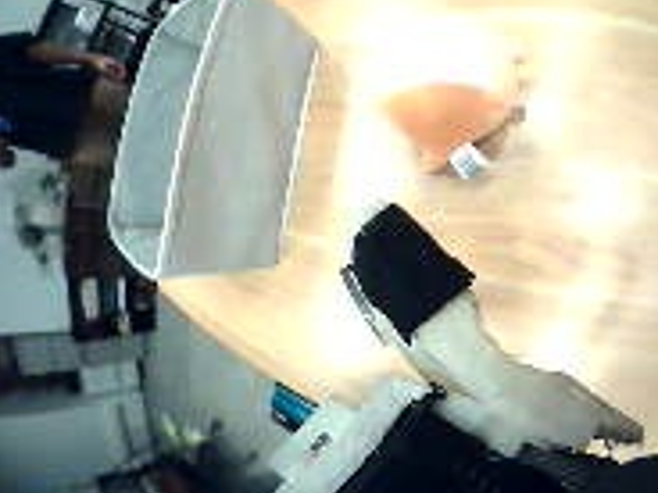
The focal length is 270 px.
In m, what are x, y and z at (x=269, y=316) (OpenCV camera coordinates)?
(-0.082, 0.099, 0.370)

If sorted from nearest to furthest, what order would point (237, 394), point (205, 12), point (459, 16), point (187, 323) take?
point (459, 16) → point (205, 12) → point (237, 394) → point (187, 323)

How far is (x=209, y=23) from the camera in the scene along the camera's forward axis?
27.9 cm

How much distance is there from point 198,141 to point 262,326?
0.884ft

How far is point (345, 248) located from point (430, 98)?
7.21 inches

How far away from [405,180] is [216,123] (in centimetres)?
19.5

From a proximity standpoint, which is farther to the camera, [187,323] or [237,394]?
[187,323]

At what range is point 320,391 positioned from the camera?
0.326 meters

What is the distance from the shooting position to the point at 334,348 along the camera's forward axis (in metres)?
0.312

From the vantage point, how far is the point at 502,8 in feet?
0.573

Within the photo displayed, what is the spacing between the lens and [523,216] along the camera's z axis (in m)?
0.198

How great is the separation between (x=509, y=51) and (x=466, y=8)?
78 mm

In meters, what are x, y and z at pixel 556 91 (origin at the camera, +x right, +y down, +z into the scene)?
(0.209, -0.131, 0.166)

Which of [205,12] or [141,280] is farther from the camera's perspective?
[141,280]

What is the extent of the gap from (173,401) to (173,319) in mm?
947

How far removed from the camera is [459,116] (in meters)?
0.165

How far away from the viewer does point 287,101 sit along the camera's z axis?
29.0 centimetres

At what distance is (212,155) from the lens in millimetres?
231

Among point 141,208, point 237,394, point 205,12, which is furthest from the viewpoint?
point 237,394

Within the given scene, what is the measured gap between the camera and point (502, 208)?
0.684 ft

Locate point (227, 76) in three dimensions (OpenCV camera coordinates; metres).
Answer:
(-0.100, -0.161, 0.214)

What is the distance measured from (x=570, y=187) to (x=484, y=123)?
3.95 inches

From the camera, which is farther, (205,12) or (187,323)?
(187,323)
